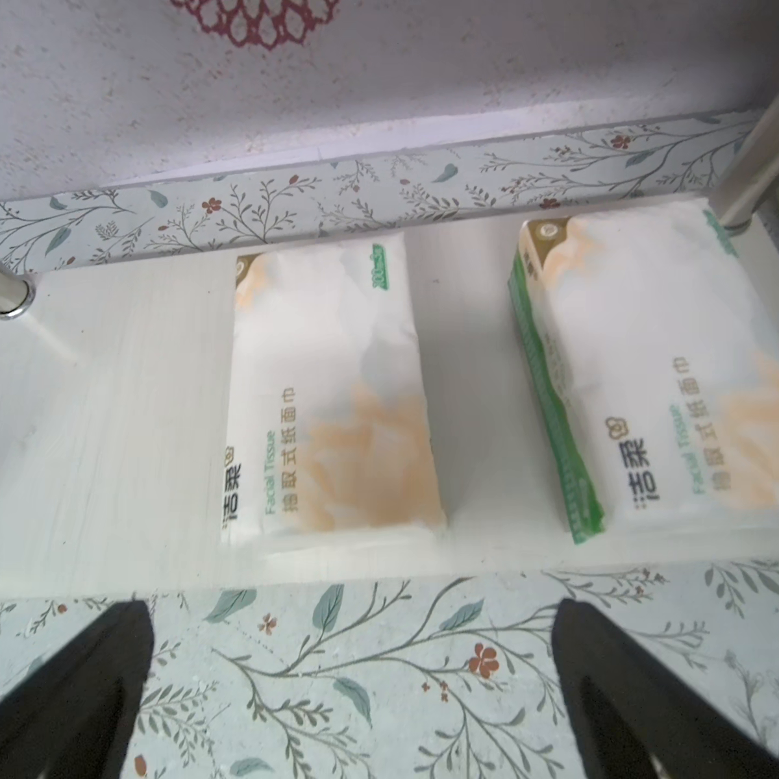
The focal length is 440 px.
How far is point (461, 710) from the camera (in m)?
0.24
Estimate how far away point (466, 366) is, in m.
0.25
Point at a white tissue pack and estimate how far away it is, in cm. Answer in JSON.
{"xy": [691, 433], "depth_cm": 15.9}
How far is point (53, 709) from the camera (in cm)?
6.6
